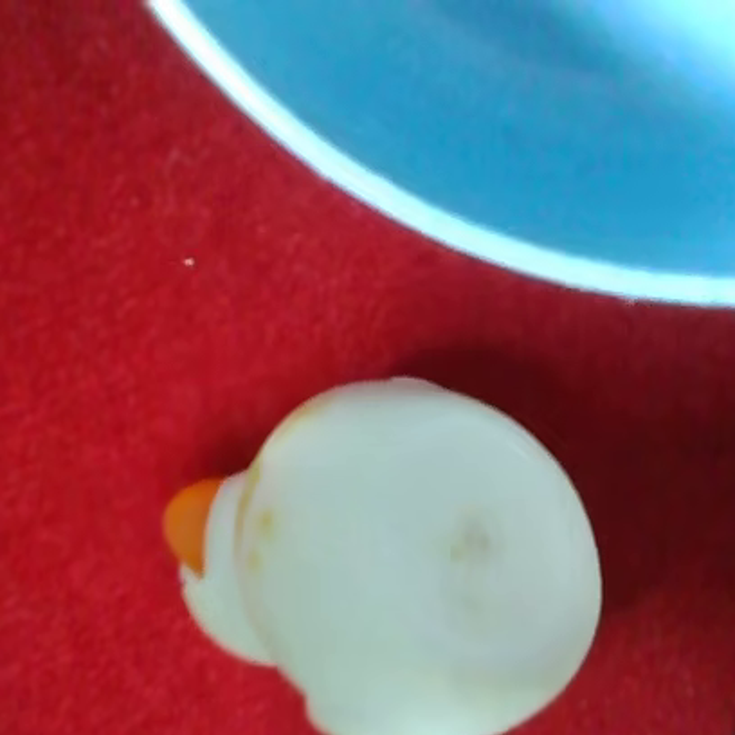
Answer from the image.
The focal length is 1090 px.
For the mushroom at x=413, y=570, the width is 0.041 m.
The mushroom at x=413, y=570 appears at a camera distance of 0.119 m.
